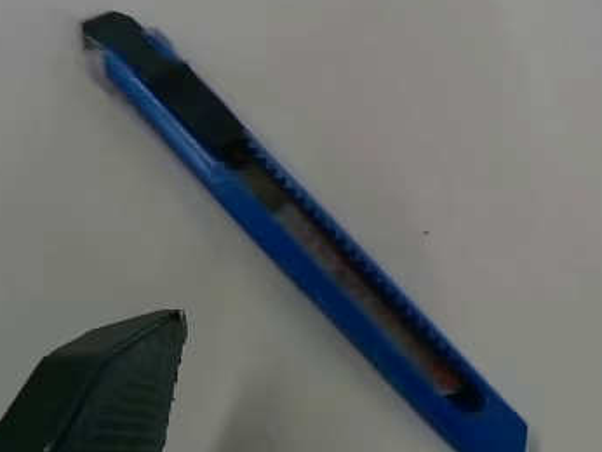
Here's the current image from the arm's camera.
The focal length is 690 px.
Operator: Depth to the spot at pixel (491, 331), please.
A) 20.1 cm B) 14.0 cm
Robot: B) 14.0 cm
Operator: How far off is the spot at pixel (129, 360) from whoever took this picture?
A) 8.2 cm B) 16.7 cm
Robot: A) 8.2 cm
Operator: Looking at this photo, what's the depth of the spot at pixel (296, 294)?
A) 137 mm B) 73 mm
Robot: A) 137 mm
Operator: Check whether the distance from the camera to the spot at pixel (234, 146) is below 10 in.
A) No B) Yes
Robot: B) Yes
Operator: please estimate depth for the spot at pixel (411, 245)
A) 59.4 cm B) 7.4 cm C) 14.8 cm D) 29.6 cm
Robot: C) 14.8 cm
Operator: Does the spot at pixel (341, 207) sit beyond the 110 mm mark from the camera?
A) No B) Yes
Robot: B) Yes
